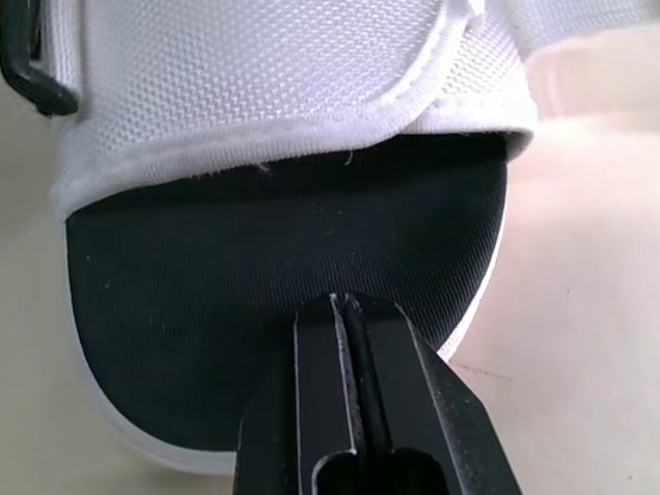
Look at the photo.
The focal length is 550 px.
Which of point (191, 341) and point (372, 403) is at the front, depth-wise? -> Point (372, 403) is nearer the lens.
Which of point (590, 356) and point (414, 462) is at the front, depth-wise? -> Point (414, 462) is nearer the lens.
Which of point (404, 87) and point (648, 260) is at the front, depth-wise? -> Point (404, 87) is nearer the lens.
